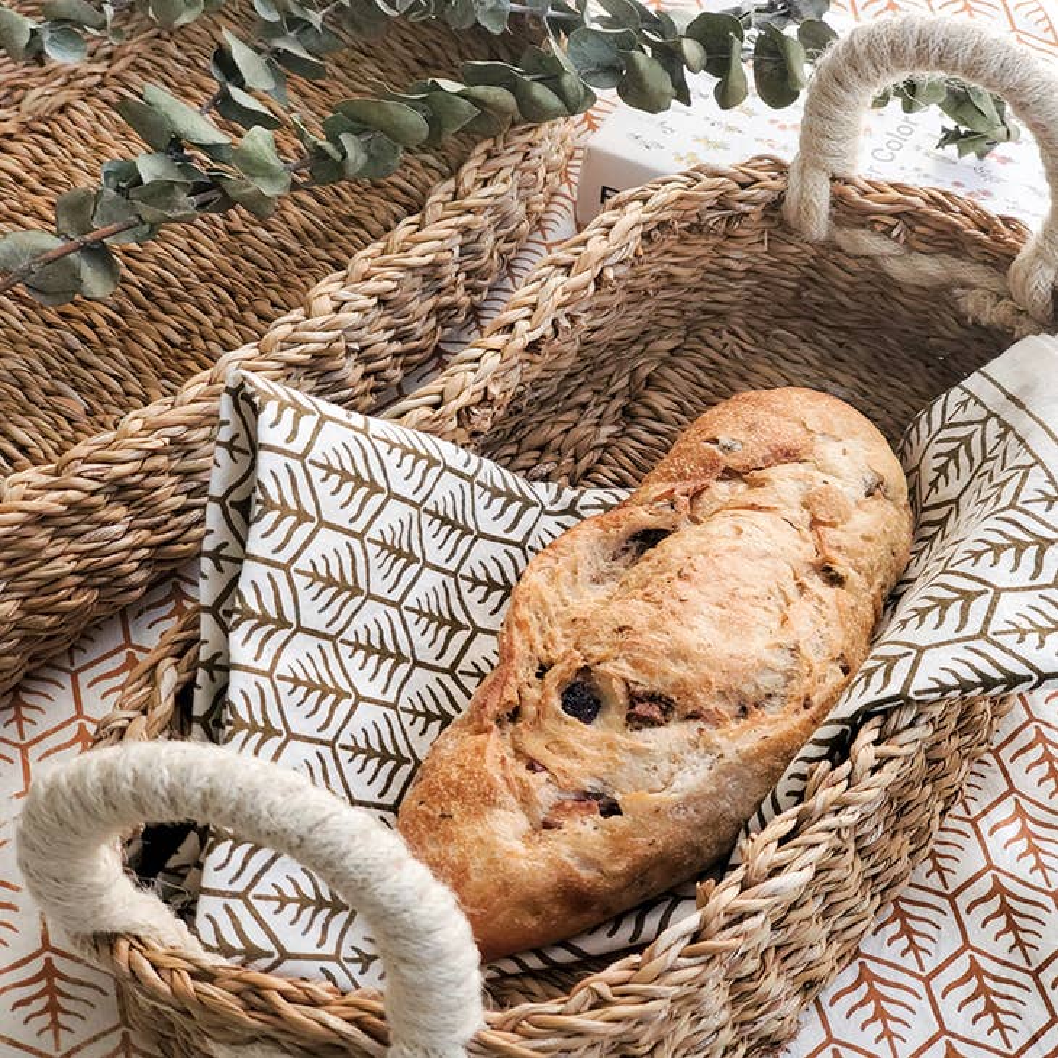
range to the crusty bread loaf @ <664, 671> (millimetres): 845
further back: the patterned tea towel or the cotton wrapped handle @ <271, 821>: patterned tea towel
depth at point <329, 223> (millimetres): 1127
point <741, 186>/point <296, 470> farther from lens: point <741, 186>
